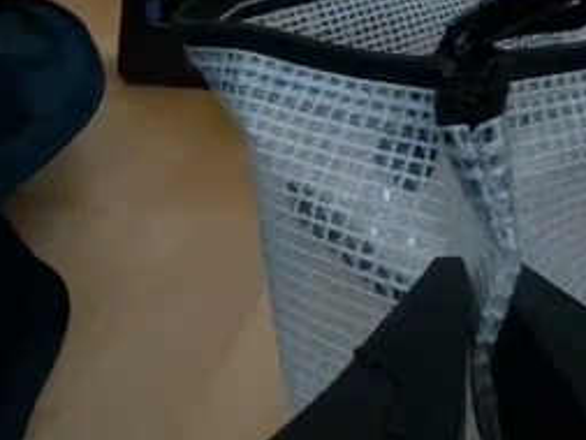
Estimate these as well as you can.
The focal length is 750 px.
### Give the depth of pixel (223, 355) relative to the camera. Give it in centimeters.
33.0cm

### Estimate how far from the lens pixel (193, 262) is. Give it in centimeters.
37.0cm

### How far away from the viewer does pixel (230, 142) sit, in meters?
0.449m

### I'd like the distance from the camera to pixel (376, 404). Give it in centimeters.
6.4cm

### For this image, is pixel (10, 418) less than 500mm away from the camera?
yep

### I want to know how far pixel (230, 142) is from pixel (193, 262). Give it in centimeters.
10.3cm

